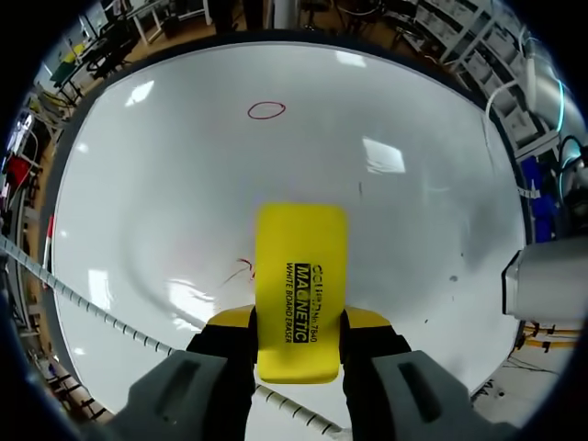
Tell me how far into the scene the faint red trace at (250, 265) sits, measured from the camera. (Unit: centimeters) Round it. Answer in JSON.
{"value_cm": 14}
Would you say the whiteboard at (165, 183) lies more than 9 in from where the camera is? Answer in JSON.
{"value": false}
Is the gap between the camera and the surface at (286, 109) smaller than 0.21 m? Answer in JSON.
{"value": true}
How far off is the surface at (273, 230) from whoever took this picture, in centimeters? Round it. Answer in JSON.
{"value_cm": 10}
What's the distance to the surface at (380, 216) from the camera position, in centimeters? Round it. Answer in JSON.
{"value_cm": 15}
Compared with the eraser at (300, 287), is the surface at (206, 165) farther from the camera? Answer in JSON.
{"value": true}
